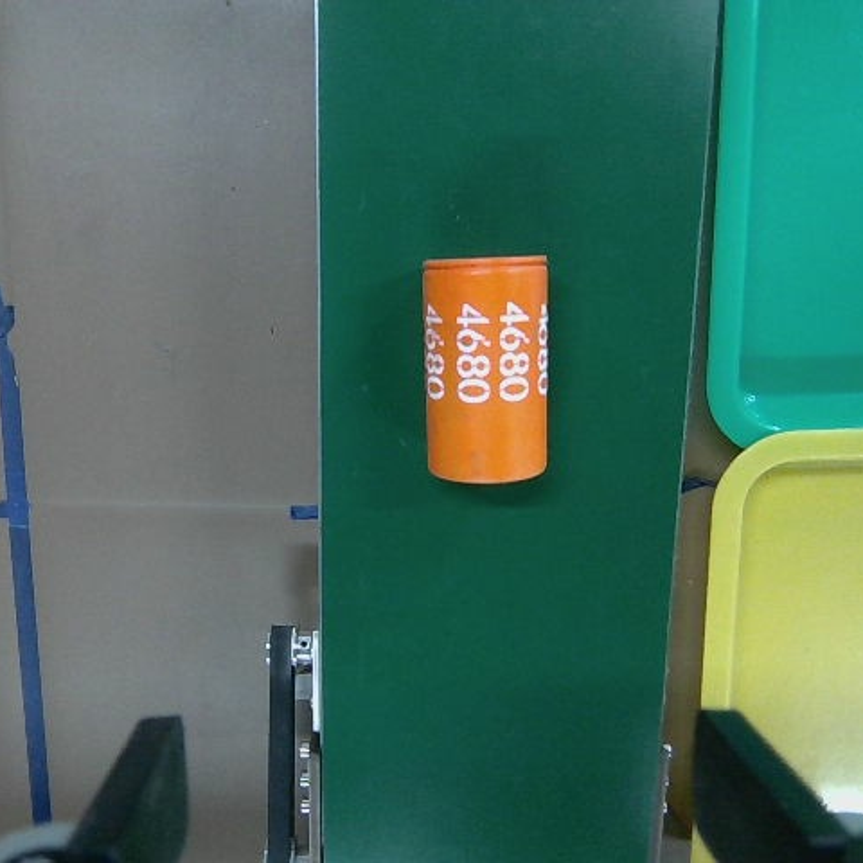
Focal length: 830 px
Q1. Is the yellow tray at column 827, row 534 right of the gripper or left of it?
A. right B. left
A1. A.

Q2. Is the cylinder right of the gripper or left of it?
A. right B. left
A2. A.

Q3. How far in front of the tool tip does the yellow tray sit along the gripper's pointing direction, ignoring sideways offset?
A. 43.1 centimetres B. 14.8 centimetres C. 25.3 centimetres
A3. C.

Q4. Wrist camera view: which way, up or down, to aim the gripper at the cylinder?
A. up B. down
A4. A.

